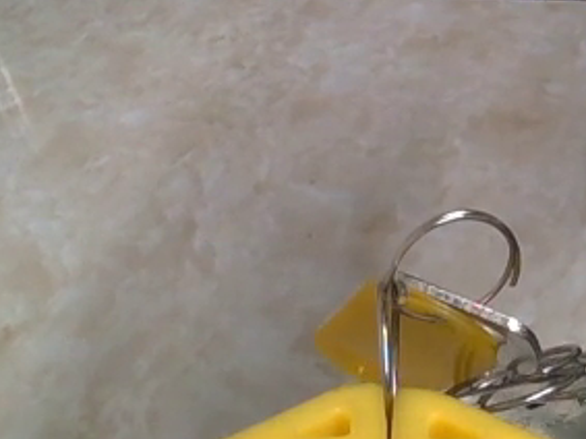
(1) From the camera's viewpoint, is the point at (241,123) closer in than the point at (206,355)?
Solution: no
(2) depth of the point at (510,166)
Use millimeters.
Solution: approx. 502 millimeters
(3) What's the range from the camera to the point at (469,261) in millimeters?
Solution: approx. 454 millimeters
